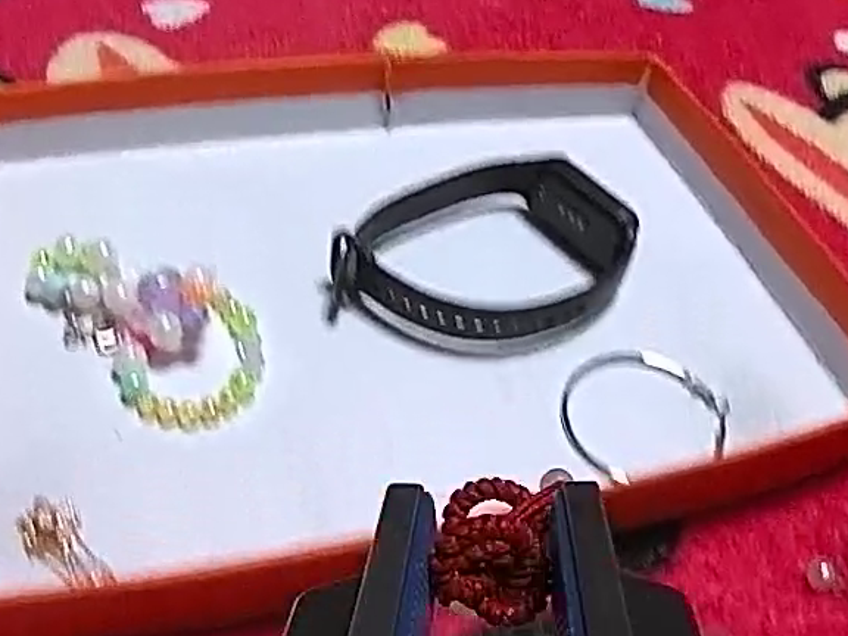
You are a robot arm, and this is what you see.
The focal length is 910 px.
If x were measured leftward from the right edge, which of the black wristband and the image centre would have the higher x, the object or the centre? The centre.
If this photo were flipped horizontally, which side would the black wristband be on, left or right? Left.
